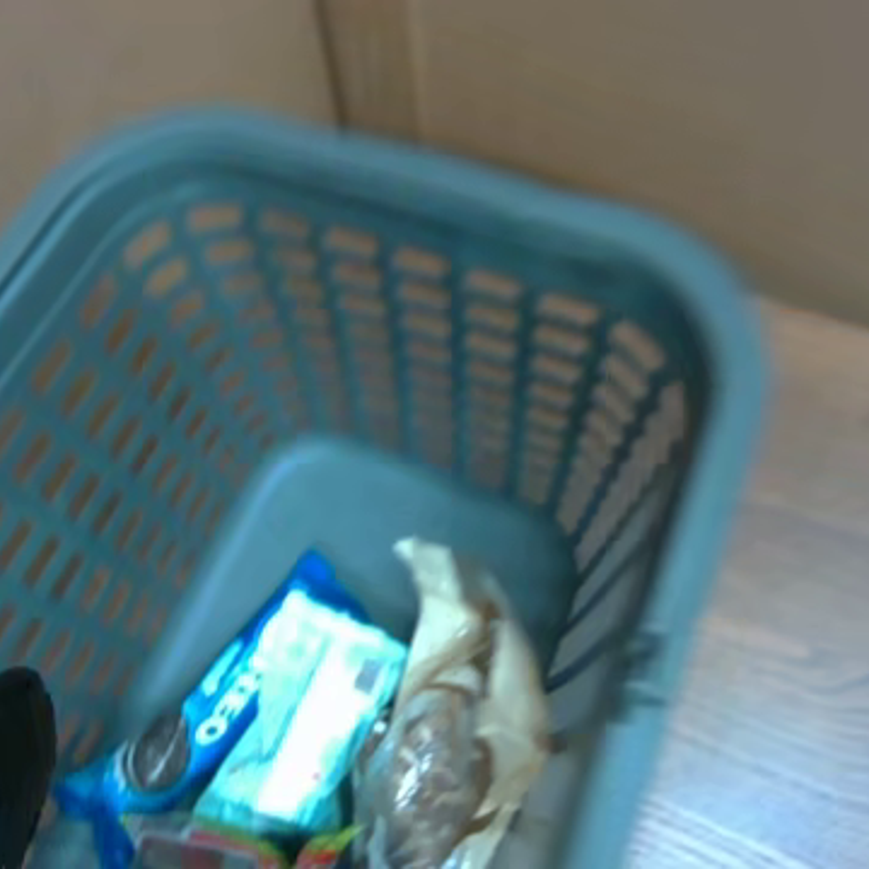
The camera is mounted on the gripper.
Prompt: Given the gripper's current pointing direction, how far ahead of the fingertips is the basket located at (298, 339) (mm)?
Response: roughly 367 mm

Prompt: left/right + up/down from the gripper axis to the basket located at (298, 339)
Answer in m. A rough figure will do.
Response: 0.09 m left, 0.08 m down

